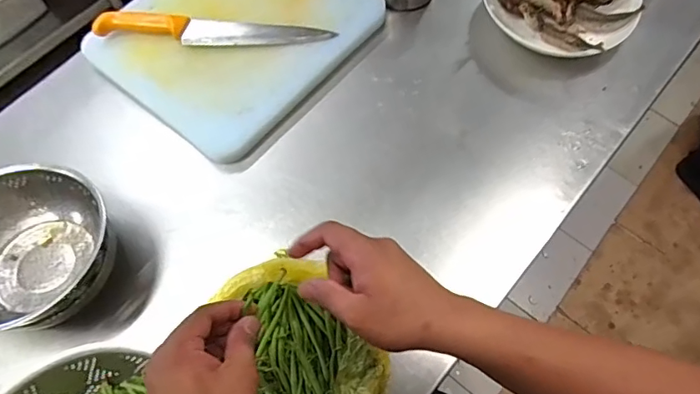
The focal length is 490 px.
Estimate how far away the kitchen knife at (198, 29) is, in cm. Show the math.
Opposite edges: (93, 21), (321, 41)
Actual span parallel to the image plane ≈ 36.0 cm
Span in the image = √((321 − 93)² + (41 − 21)²) = 229 px
Distance = focal length × actual span / span in the image = 490 × 36.0 / 229 = 77.0 cm
